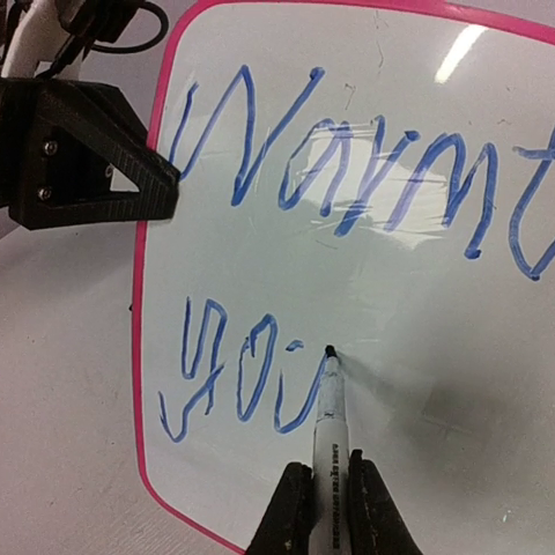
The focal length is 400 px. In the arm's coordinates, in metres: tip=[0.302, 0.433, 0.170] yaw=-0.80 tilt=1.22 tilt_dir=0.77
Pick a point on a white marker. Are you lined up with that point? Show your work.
White marker: pixel (328, 416)
Spot straight below the gripper: (336, 477)
Error right in the picture ≈ -0.002 m
Error up in the picture ≈ 0.020 m
Picture right, in the arm's axes = (cos(yaw), sin(yaw)) = (cos(-0.80), sin(-0.80)) = (0.697, -0.717)
Picture up, in the arm's axes = (-sin(yaw), cos(yaw)) = (0.717, 0.697)
Move = error right × picture right + error up × picture up = -0.002 × (0.697, -0.717) + 0.020 × (0.717, 0.697) = (0.013, 0.015) m
New position = tip + move = (0.302, 0.433) + (0.013, 0.015) = (0.315, 0.448) m
Length of the move = √(0.013² + 0.015²) = 0.01985 m
Lined up (within 0.02 m)? 0.01985 < 0.02, so yes
